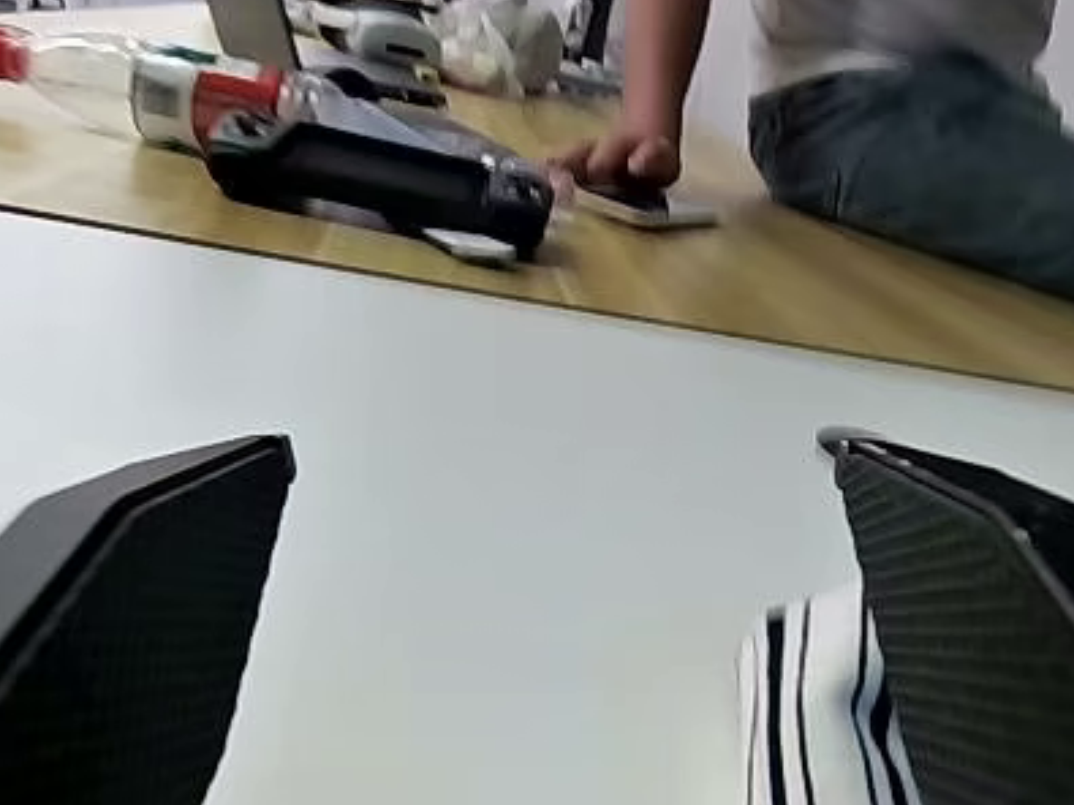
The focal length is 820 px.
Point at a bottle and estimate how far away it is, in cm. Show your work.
Location: (120, 82)
Opposite edges: (128, 134), (147, 44)
Apparent size = sqrt((147 - 128)^2 + (134 - 44)^2) = 92 px
Actual size ≈ 5.7 cm
Depth = focal length * actual size / apparent size = 820 * 5.7 / 92 = 50.8 cm
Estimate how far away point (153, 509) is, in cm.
7.1
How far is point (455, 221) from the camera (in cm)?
48.0
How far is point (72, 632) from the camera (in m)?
0.060
